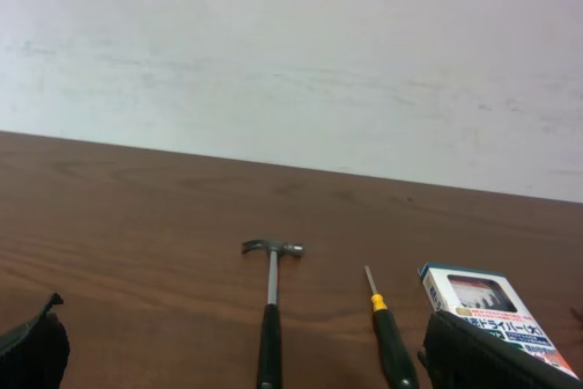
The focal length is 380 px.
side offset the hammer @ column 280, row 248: 0.040 m to the right.
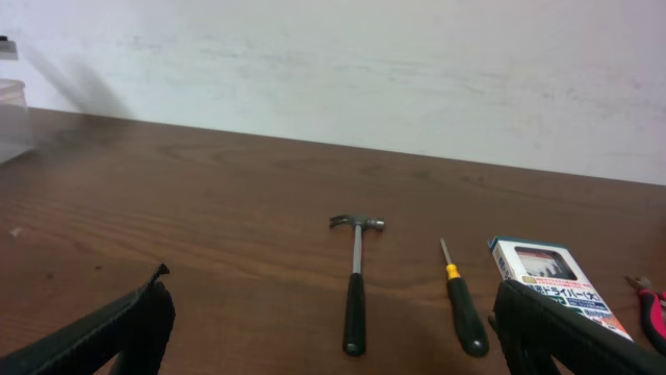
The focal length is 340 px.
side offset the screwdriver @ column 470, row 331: 0.116 m to the right.
